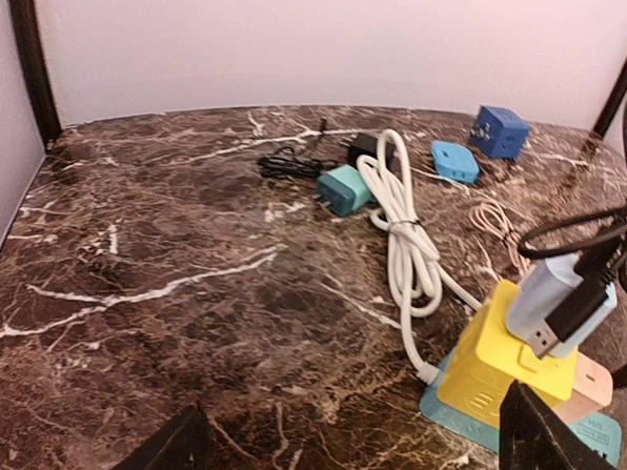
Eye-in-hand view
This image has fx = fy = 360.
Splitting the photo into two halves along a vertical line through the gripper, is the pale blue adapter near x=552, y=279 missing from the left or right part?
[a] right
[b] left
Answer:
b
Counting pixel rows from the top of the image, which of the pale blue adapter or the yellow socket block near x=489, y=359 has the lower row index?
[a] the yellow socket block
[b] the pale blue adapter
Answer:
b
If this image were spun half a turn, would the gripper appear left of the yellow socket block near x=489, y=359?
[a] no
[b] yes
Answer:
a
